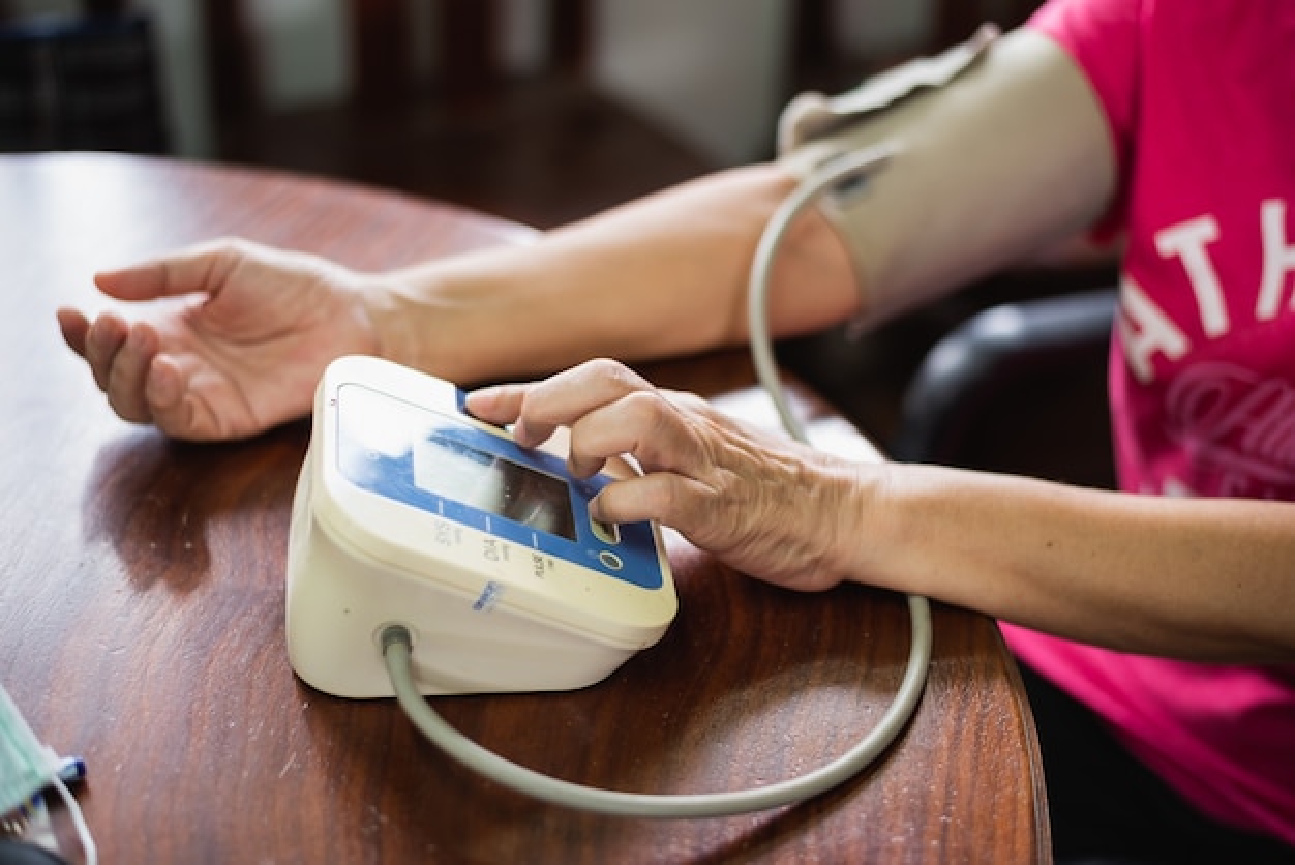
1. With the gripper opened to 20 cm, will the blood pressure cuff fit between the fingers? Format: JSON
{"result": true}
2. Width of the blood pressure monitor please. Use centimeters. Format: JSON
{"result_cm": 9.4}
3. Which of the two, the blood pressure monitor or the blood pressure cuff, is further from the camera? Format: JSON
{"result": "blood pressure cuff"}
